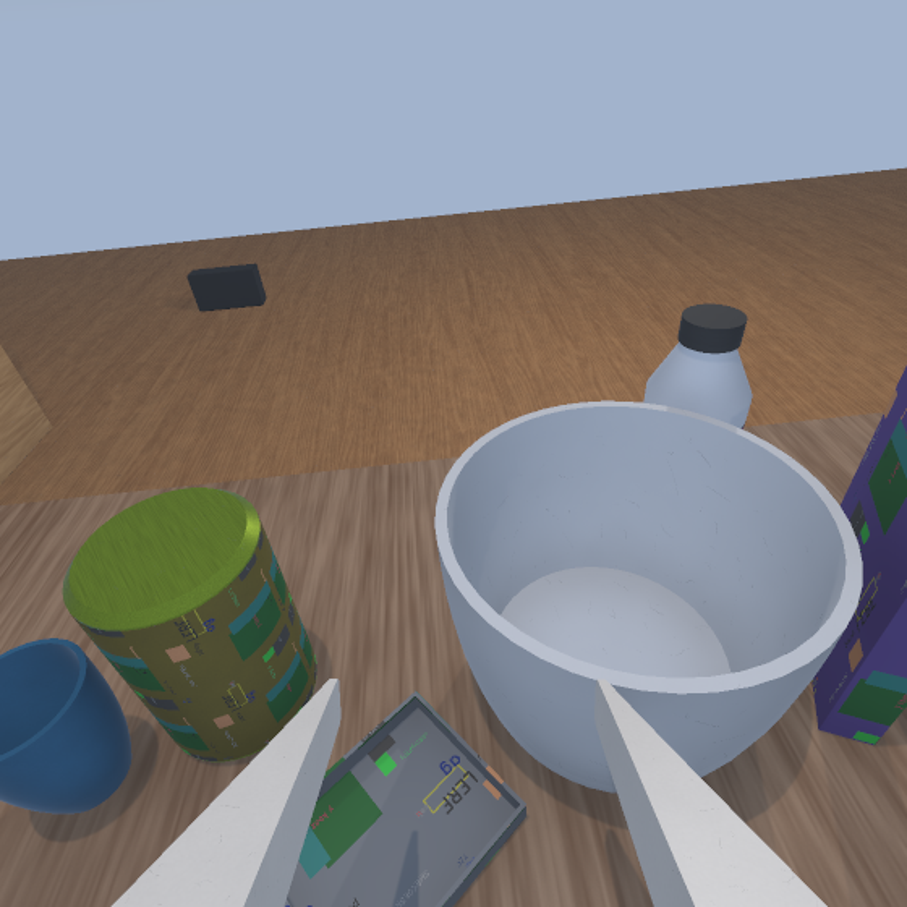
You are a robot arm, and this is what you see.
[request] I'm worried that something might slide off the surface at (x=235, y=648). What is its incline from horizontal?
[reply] 90°
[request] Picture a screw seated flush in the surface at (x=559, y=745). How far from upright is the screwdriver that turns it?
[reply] 82°
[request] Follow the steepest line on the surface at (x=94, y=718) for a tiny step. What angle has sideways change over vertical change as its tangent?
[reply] 2°
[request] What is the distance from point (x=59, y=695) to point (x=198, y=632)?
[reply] 4.4 inches
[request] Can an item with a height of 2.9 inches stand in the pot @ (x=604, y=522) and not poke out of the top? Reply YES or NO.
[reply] YES
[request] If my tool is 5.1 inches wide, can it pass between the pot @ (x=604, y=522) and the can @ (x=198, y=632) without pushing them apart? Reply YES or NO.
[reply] NO
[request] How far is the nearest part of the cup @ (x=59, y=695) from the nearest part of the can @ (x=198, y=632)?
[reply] 0.3 inches
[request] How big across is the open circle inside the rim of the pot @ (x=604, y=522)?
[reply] 5.7 inches
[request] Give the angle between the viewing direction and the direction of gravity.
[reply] 53°
